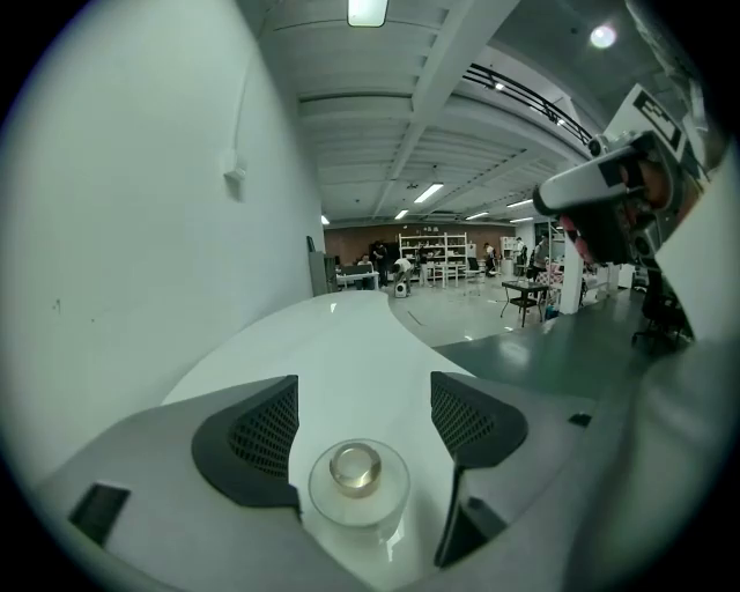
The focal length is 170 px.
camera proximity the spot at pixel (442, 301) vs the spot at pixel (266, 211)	the spot at pixel (266, 211)
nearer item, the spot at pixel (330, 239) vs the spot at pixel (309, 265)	the spot at pixel (309, 265)
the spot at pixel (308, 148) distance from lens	5 ft
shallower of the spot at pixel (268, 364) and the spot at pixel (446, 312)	the spot at pixel (268, 364)
